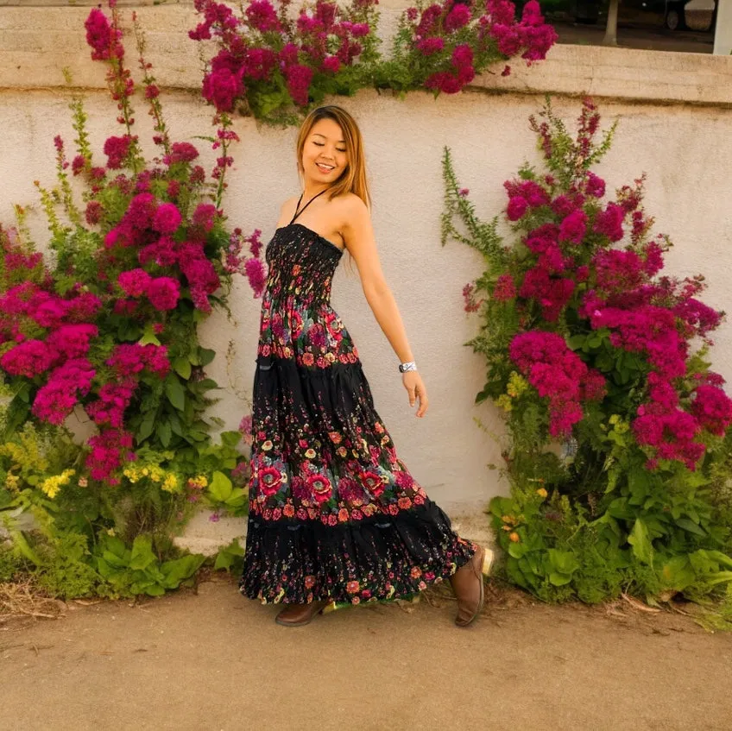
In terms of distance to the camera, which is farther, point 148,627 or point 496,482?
point 496,482

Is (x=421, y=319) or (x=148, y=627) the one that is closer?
(x=148, y=627)

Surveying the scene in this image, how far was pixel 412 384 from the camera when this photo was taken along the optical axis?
2.93 meters

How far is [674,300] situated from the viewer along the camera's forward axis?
3529mm

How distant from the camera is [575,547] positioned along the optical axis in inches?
139

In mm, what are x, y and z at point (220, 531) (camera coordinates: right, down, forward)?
(-668, 762, 3701)

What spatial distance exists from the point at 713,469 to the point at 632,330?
2.56 feet

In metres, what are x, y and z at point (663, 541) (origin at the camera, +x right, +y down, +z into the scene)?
(1.32, 0.78, 3.57)

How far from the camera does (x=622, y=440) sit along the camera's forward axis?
3.43 meters

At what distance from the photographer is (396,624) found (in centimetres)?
323

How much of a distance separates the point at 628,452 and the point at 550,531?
0.49 m

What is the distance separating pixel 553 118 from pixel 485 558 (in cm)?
201

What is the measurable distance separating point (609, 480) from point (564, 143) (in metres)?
1.52

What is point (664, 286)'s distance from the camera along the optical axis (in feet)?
11.7

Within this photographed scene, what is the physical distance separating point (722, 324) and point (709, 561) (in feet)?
3.78

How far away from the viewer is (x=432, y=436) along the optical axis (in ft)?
12.7

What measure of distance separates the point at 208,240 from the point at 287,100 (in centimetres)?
72

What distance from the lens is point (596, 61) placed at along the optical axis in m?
3.70

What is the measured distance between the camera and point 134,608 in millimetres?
3395

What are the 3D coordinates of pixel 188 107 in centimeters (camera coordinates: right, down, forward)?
(-81, -118, 368)
